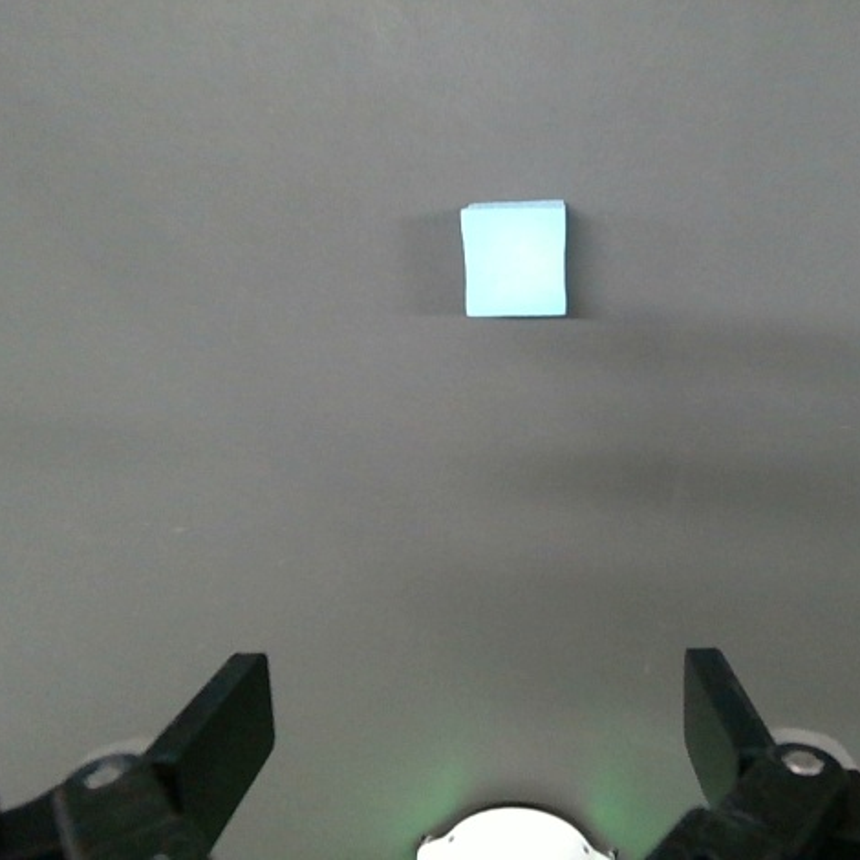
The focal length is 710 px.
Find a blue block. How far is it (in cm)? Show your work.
Position in the image: (513, 238)
Edge pixels: (512, 202), (515, 316)
Size in the image = √((515 - 512)² + (316 - 202)²) = 114 px
Actual size ≈ 6.7 cm
Distance from the camera = focal length · actual size / size in the image = 710 · 6.7 / 114 = 41.7 cm
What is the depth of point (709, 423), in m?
0.490
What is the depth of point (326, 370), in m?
0.489
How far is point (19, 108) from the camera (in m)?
0.435
